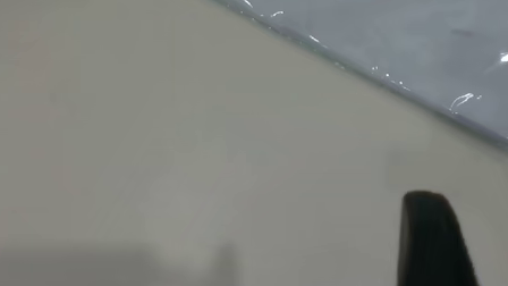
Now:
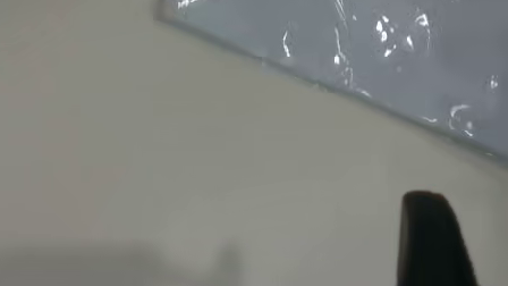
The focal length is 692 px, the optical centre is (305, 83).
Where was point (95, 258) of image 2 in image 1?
[71, 176]
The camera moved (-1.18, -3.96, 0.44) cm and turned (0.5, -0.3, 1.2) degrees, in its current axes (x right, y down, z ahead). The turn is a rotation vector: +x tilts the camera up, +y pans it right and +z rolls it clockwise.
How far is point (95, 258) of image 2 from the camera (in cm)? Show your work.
Match in image 1: (71, 176)
Lens distortion: small
With the camera's turn undone = (71, 176) rotated by (-0.5, 0.3, -1.2) degrees = (77, 187)
Parallax in y = 187 − 258 = -71 px
Pixels from centre = 187 − 83 = 104 px
Depth = (focal length × move down − pixels from centre × move ahead) ÷ parallax = (692 × (-3.96) − 104 × 0.44) ÷ (-71) = (-2740.32 − 45.76) ÷ (-71) = -2786.08 ÷ (-71) = 39.2 cm
